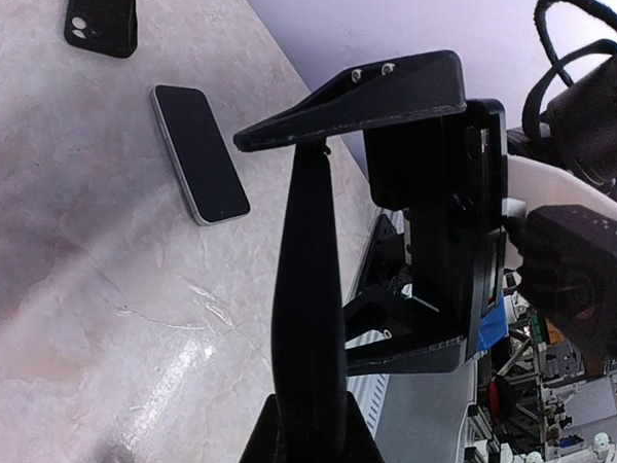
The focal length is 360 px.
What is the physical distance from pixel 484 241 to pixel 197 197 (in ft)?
0.79

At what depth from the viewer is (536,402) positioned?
8.914ft

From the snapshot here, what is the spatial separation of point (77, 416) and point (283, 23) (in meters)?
0.67

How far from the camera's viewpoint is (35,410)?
0.15 metres

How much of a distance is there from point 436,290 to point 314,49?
23.15 inches

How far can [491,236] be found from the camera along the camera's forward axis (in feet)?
0.45

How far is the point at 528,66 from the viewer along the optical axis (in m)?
0.52

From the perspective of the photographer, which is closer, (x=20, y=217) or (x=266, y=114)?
(x=20, y=217)

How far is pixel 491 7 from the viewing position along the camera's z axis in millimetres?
482

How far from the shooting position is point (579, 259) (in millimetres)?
83

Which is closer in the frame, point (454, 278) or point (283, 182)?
point (454, 278)

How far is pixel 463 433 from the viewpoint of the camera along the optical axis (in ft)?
2.15

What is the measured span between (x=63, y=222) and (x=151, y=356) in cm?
11.1

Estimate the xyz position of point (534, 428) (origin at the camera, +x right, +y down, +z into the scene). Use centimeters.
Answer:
(206.2, 180.0, 253.3)

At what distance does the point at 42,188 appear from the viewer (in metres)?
0.20

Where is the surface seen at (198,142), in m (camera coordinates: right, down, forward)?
(-0.104, -0.085, 0.329)
